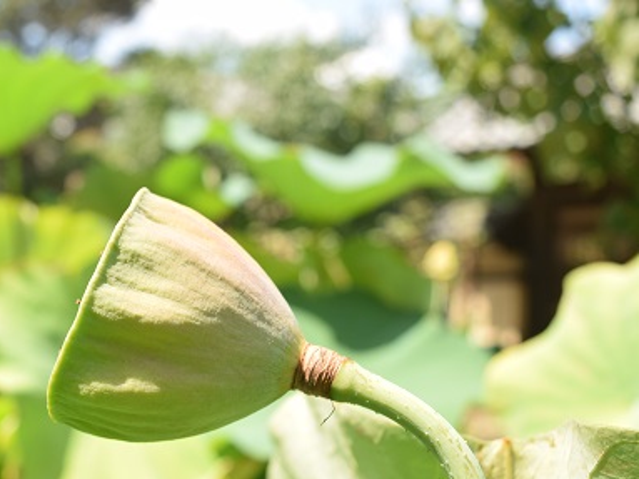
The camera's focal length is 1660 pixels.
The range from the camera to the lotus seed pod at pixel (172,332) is 70 cm.
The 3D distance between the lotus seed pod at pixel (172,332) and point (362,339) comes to 79 cm.
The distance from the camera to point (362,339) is 147 cm.
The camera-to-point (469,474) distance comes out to 69 cm.
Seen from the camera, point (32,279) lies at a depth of 149 cm.
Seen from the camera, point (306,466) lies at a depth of 83 cm.
